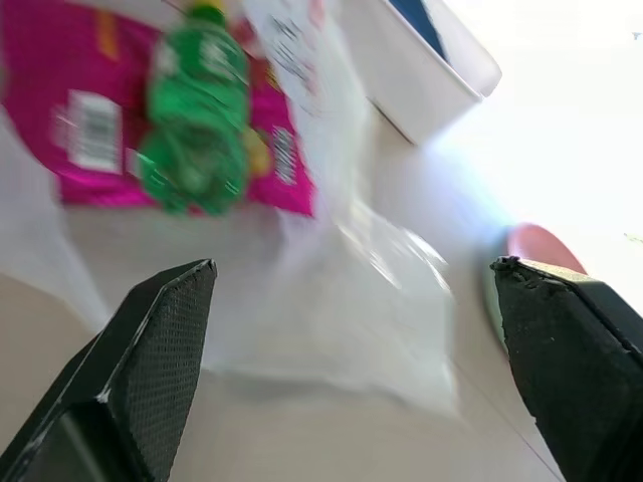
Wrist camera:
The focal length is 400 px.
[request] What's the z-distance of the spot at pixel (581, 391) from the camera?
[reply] 66 millimeters
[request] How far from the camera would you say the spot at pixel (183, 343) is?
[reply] 79 millimeters
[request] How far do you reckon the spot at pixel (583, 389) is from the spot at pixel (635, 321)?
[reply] 14 millimeters
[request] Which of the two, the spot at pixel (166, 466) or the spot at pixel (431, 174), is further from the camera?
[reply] the spot at pixel (431, 174)
